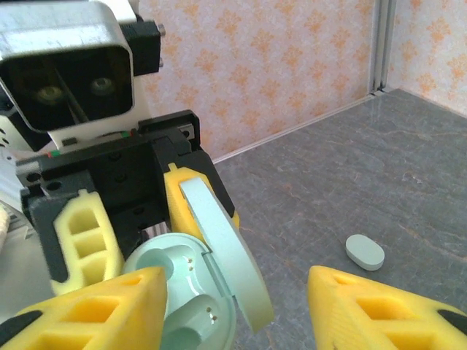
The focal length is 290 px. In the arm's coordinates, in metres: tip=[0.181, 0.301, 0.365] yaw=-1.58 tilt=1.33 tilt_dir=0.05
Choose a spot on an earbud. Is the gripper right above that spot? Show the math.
Earbud: pixel (364, 252)
Spot straight below the gripper: (237, 279)
Offset right in the image ≈ 0.126 m
Offset up in the image ≈ 0.204 m
Image right, in the arm's axes = (cos(yaw), sin(yaw)) = (cos(-1.58), sin(-1.58)) = (-0.009, -1.000)
Image up, in the arm's axes = (-sin(yaw), cos(yaw)) = (1.000, -0.009)
Move = offset right × image right + offset up × image up = 0.126 × (-0.009, -1.000) + 0.204 × (1.000, -0.009) = (0.203, -0.128) m
New position = tip + move = (0.181, 0.301) + (0.203, -0.128) = (0.384, 0.173) m
Length of the move = √(0.203² + (-0.128)²) = 0.240 m
Lined up (within 0.02 m)? 0.240 ≥ 0.02, so no
